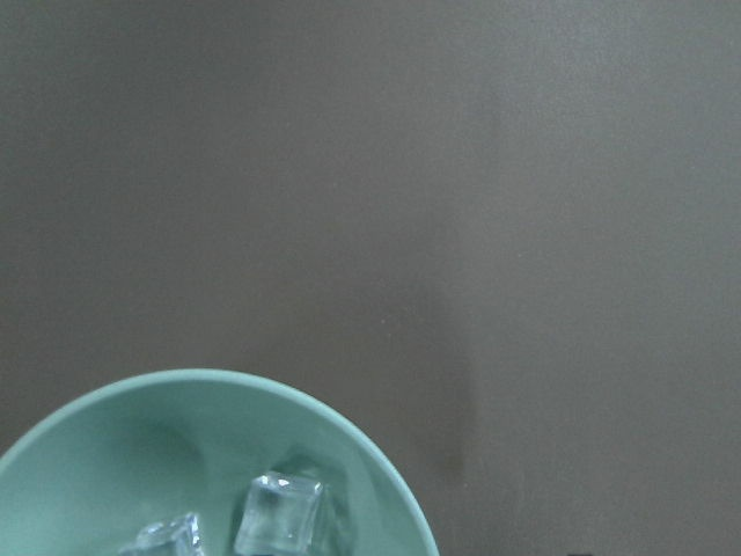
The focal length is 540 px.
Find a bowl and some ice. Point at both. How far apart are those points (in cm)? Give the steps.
Bowl: at (163, 445), depth ≈ 18.3 cm
Ice: at (281, 506), depth ≈ 18.9 cm
Gap across the image ≈ 4.6 cm
Depth gap = 18.9 - 18.3 = 0.6 cm
Straight-line distance = sqrt(gap across the image^2 + depth gap^2) = sqrt(4.6^2 + 0.6^2) = 4.6 cm
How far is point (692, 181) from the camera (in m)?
0.211
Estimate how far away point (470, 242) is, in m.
0.208
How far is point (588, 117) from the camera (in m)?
0.213
